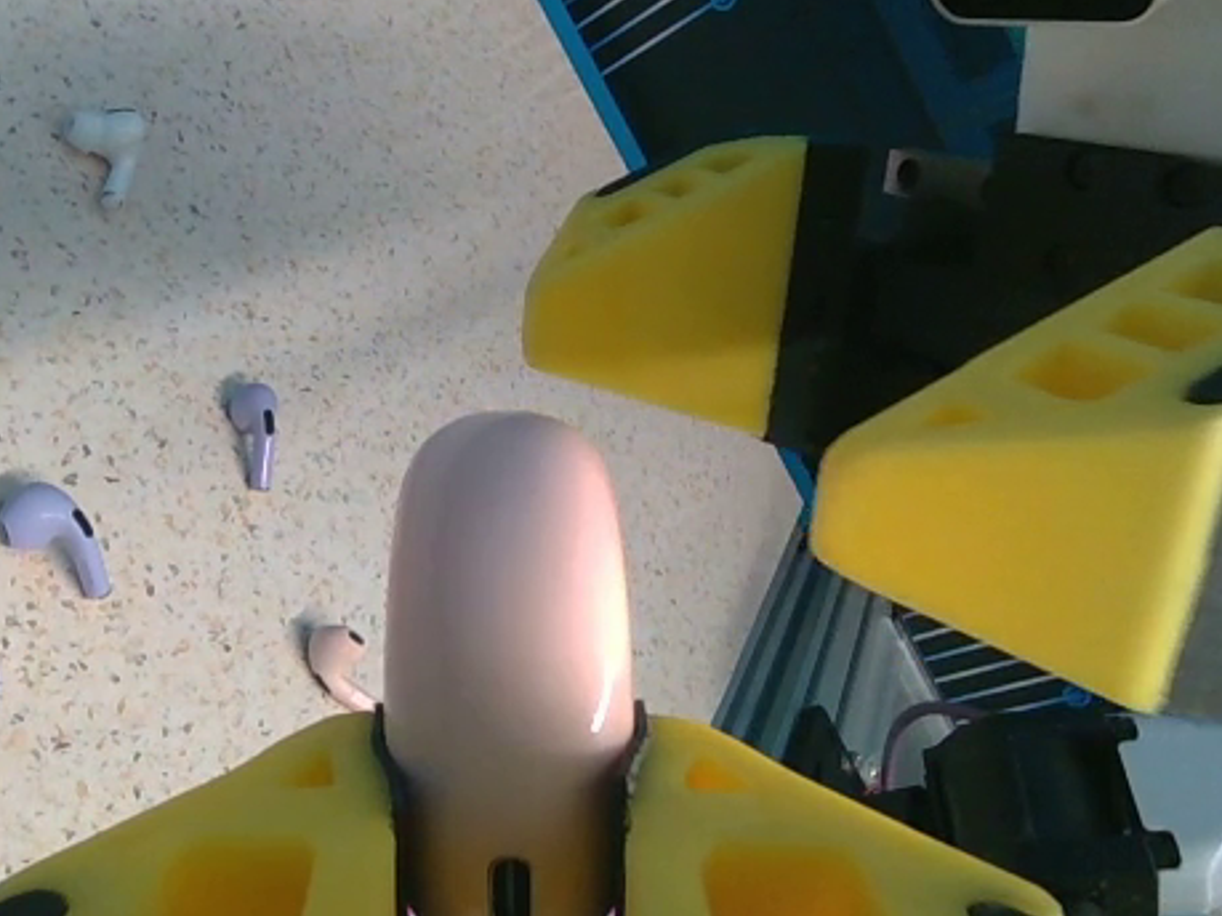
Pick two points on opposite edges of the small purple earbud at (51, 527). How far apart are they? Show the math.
Real size ≈ 2.7 cm
Edges: (7, 498), (102, 562)
Size in the image = √((102 - 7)² + (562 - 498)²) = 115 px
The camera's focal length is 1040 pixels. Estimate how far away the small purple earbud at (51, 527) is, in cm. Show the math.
Depth = focal length · real size / size in the image = 1040 · 2.7 / 115 = 24.4 cm
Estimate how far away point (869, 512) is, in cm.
11.0
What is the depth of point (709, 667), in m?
0.494
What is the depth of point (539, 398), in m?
0.465
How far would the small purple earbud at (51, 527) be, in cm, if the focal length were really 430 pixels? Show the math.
Depth = focal length · real size / size in the image = 430 · 2.7 / 115 = 10.1 cm
